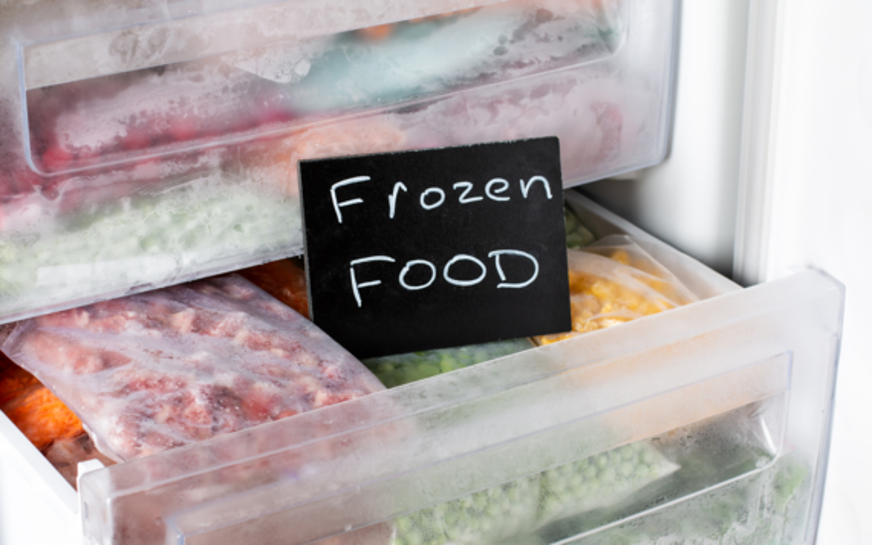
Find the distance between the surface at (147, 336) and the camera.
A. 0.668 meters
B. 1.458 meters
A
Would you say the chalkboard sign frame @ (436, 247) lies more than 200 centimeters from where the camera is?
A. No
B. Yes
A
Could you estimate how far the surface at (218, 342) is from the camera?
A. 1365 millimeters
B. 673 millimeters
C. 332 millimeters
B
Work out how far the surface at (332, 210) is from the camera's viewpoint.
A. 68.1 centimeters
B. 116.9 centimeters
A
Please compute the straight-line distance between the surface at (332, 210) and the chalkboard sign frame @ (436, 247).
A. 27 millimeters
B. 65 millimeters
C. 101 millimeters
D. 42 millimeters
B
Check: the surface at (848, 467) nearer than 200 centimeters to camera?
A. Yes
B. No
A
